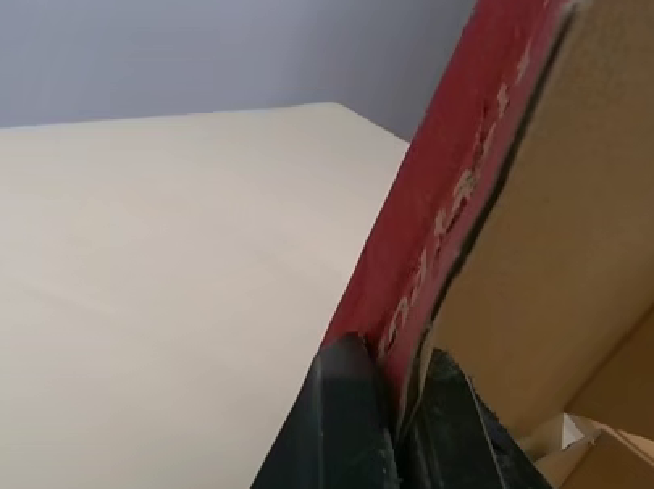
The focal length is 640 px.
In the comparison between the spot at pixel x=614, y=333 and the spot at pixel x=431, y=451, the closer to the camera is the spot at pixel x=431, y=451.
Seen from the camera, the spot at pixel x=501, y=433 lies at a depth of 6.9 centimetres.
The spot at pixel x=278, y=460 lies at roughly 6.6 centimetres from the camera.
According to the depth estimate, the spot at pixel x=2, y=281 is 35.4 centimetres from the camera.
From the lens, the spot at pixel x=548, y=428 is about 30.6 centimetres away.
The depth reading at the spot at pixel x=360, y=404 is 7.0 centimetres.
